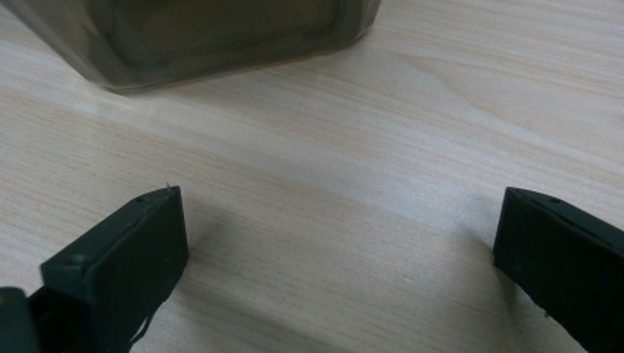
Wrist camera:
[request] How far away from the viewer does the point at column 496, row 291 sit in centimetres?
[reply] approx. 9.3 centimeters
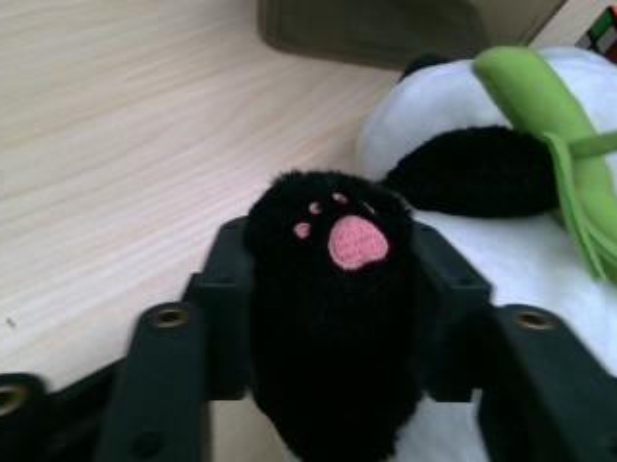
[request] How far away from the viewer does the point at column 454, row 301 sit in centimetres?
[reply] approx. 7.4 centimeters
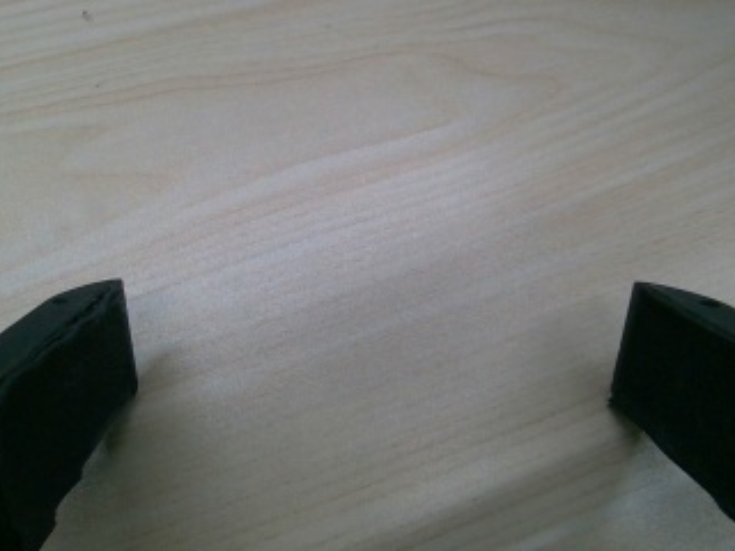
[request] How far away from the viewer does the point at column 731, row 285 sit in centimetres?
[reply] approx. 11.3 centimeters
